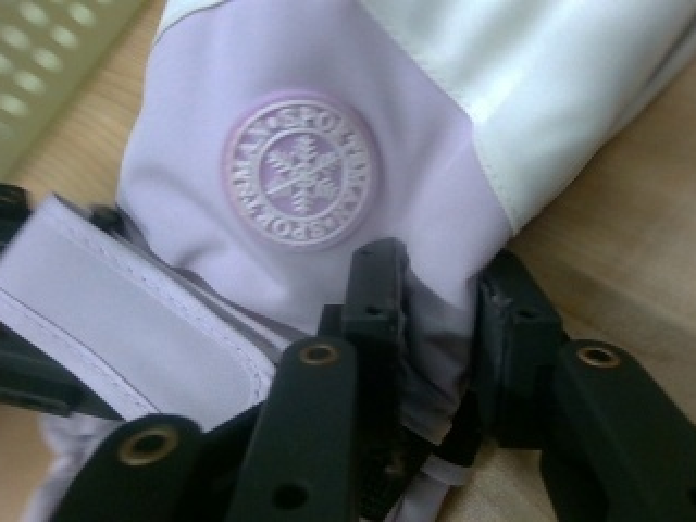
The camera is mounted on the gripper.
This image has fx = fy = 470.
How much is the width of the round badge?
Approximately 0.030 m
